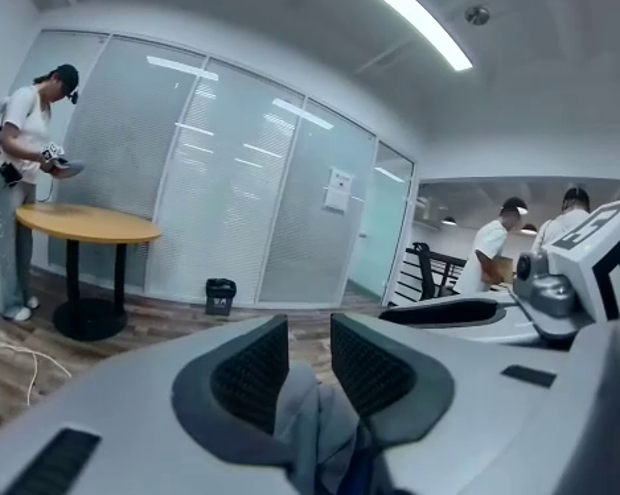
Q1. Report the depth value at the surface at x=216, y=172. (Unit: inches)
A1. 63.1 in

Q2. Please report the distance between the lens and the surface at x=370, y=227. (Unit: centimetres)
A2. 280.0 cm

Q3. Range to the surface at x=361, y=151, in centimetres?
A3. 226.3 cm

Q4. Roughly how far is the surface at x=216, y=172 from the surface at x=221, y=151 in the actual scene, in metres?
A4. 0.201 m

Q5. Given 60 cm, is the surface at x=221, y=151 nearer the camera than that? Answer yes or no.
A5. no

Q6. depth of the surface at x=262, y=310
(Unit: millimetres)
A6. 2044 mm

